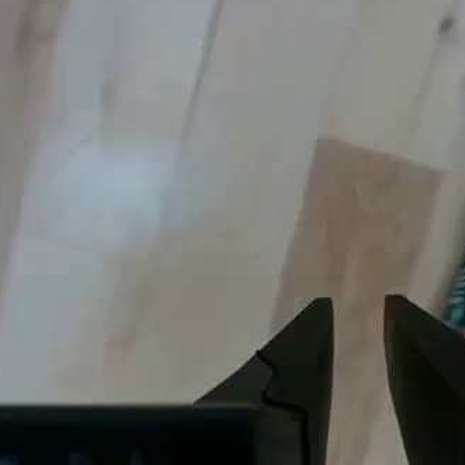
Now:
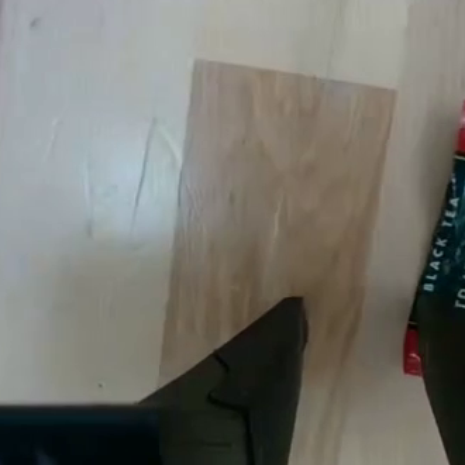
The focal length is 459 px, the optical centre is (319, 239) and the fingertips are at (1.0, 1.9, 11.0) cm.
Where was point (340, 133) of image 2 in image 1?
[407, 195]
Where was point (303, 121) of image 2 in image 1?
[385, 185]
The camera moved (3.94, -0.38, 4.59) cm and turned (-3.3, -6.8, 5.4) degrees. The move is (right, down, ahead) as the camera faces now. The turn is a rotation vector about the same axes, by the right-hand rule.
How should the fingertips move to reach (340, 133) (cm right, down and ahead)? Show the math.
In image 1: (407, 195)
Lens distortion: small
Without the rotation = (407, 195) rotated by (3.3, 6.8, -5.4) degrees = (460, 155)
Parallax in x = 460 - 340 = 120 px
Pixels from centre = 460 - 319 = 141 px
Depth = (focal length · move right - pixels from centre · move ahead) / parallax = (459 · 3.94 - 141 · 4.59) / 120 = (1808.46 - 647.19) / 120 = 1161.27 / 120 = 9.7 cm
Right of the camera = (x - centre x) · depth / focal length = (340 - 319) · 9.7 / 459 = 0.4 cm
Down from the camera = (y - centre y) · depth / focal length = (133 - 239) · 9.7 / 459 = -2.2 cm
From the fingertips = (right, down, depth) - fingertips = (0.4, -2.2, 9.7) - (1.0, 1.9, 11.0) = (-0.6, -4.1, -1.3) cm
Is that point where the fingertips would close? no
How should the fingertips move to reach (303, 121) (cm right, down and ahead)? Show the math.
In image 1: (385, 185)
Lens distortion: small
Without the rotation = (385, 185) rotated by (3.3, 6.8, -5.4) degrees = (436, 148)
Parallax in x = 436 - 303 = 133 px
Pixels from centre = 436 - 319 = 117 px
Depth = (focal length · move right - pixels from centre · move ahead) / parallax = (459 · 3.94 - 117 · 4.59) / 133 = (1808.46 - 537.03) / 133 = 1271.43 / 133 = 9.6 cm
Right of the camera = (x - centre x) · depth / focal length = (303 - 319) · 9.6 / 459 = -0.3 cm
Down from the camera = (y - centre y) · depth / focal length = (121 - 239) · 9.6 / 459 = -2.5 cm
From the fingertips = (right, down, depth) - fingertips = (-0.3, -2.5, 9.6) - (1.0, 1.9, 11.0) = (-1.3, -4.4, -1.4) cm
Is that point where the fingertips would close? no
